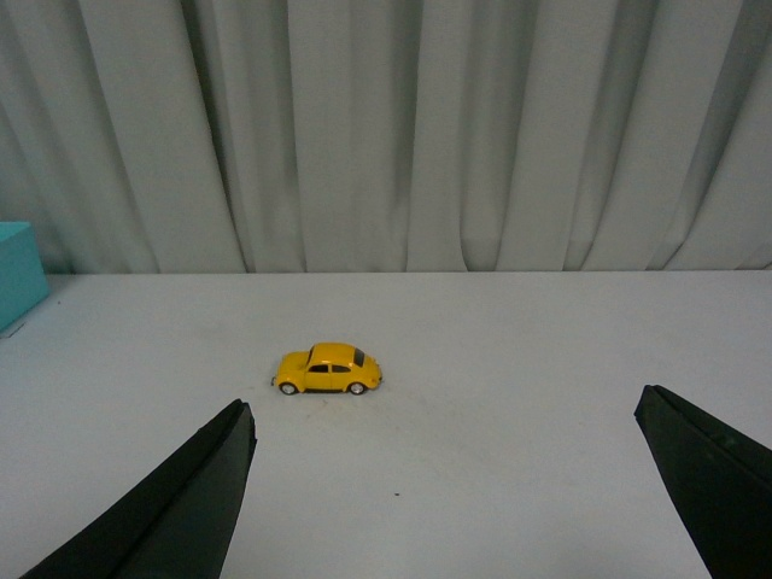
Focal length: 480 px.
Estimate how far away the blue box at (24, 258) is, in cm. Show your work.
Physical span ≈ 11.4 cm
Opposite edges: (24, 222), (24, 311)
Apparent span = 311 − 222 = 89 px
Distance = focal length × physical span / apparent span = 480 × 11.4 / 89 = 61.5 cm
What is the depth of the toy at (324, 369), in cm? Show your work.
Physical span ≈ 10.0 cm
Opposite edges: (278, 369), (380, 369)
Apparent span = 380 − 278 = 102 px
Distance = focal length × physical span / apparent span = 480 × 10.0 / 102 = 47.1 cm
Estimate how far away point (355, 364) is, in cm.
45.7
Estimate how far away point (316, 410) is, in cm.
46.3
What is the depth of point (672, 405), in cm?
9.0
